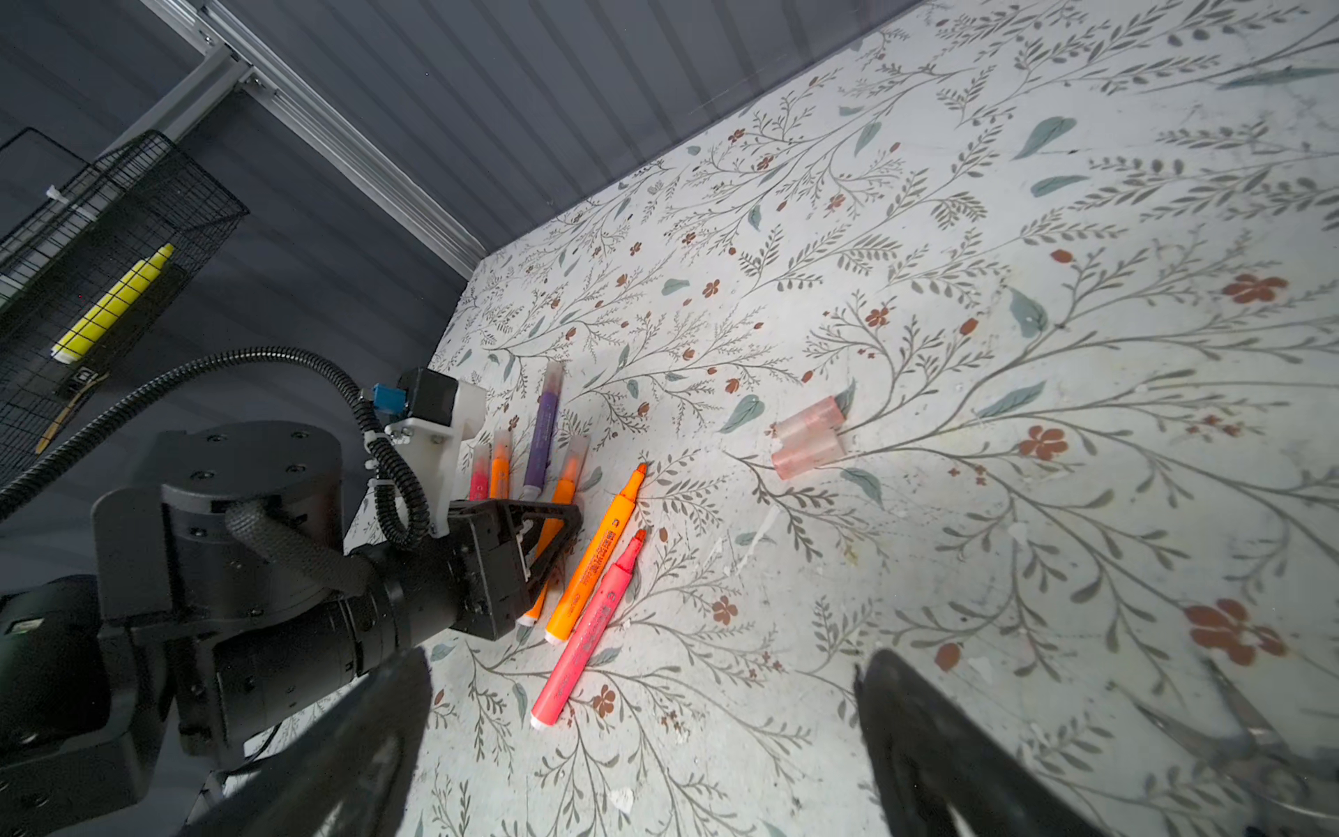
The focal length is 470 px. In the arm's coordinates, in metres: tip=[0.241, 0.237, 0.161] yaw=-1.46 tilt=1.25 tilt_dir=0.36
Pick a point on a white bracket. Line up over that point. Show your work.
White bracket: pixel (432, 432)
Where the gripper would land: (871, 758)
Offset right in the image ≈ -0.164 m
Offset up in the image ≈ 0.139 m
Image right, in the arm's axes = (cos(yaw), sin(yaw)) = (cos(-1.46), sin(-1.46)) = (0.111, -0.994)
Image up, in the arm's axes = (-sin(yaw), cos(yaw)) = (0.994, 0.111)
Move = offset right · image right + offset up · image up = -0.164 · (0.111, -0.994) + 0.139 · (0.994, 0.111) = (0.120, 0.178) m
New position = tip + move = (0.241, 0.237) + (0.120, 0.178) = (0.361, 0.415) m
Length of the move = √(0.120² + 0.178²) = 0.215 m
Lined up before moving (within 0.02 m)? 0.215 ≥ 0.02, so no
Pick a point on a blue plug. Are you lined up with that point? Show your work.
Blue plug: pixel (388, 397)
Where the gripper would land: (871, 758)
Offset right in the image ≈ -0.169 m
Offset up in the image ≈ 0.148 m
Image right, in the arm's axes = (cos(yaw), sin(yaw)) = (cos(-1.46), sin(-1.46)) = (0.111, -0.994)
Image up, in the arm's axes = (-sin(yaw), cos(yaw)) = (0.994, 0.111)
Move = offset right · image right + offset up · image up = -0.169 · (0.111, -0.994) + 0.148 · (0.994, 0.111) = (0.128, 0.184) m
New position = tip + move = (0.241, 0.237) + (0.128, 0.184) = (0.369, 0.421) m
Length of the move = √(0.128² + 0.184²) = 0.224 m
Lined up (within 0.02 m)? 0.224 ≥ 0.02, so no
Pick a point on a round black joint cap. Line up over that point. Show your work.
Round black joint cap: pixel (250, 453)
Where the gripper would land: (871, 758)
Offset right in the image ≈ -0.155 m
Offset up in the image ≈ 0.083 m
Image right, in the arm's axes = (cos(yaw), sin(yaw)) = (cos(-1.46), sin(-1.46)) = (0.111, -0.994)
Image up, in the arm's axes = (-sin(yaw), cos(yaw)) = (0.994, 0.111)
Move = offset right · image right + offset up · image up = -0.155 · (0.111, -0.994) + 0.083 · (0.994, 0.111) = (0.065, 0.163) m
New position = tip + move = (0.241, 0.237) + (0.065, 0.163) = (0.306, 0.400) m
Length of the move = √(0.065² + 0.163²) = 0.175 m
Lined up before moving (within 0.02 m)? 0.175 ≥ 0.02, so no
